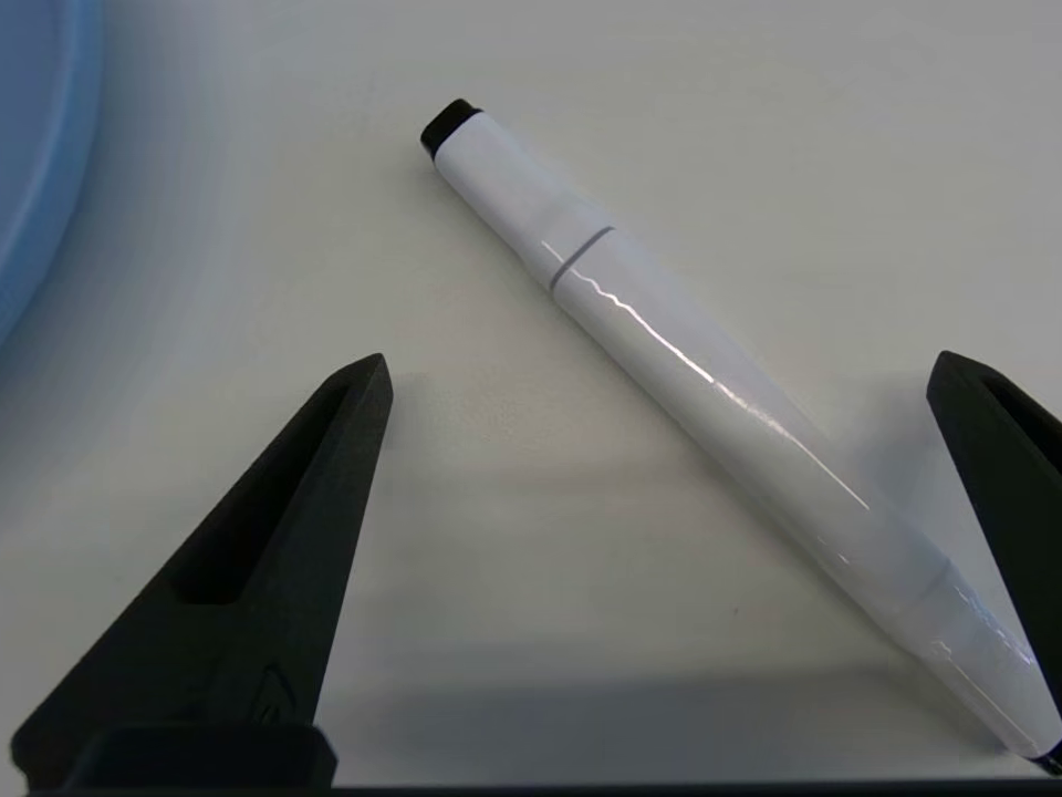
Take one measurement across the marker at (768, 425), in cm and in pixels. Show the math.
Actual size ≈ 1.6 cm
Edge pixels: (726, 468), (792, 402)
Size in pixels = √((792 - 726)² + (468 - 402)²) = 93 px
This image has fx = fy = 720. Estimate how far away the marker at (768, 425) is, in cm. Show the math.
Depth = focal length · actual size / size in pixels = 720 · 1.6 / 93 = 12.4 cm
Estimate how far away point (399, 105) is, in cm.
13.9
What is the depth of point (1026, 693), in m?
0.113
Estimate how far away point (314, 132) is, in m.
0.138
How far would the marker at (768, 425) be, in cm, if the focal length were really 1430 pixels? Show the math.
Depth = focal length · actual size / size in pixels = 1430 · 1.6 / 93 = 24.6 cm
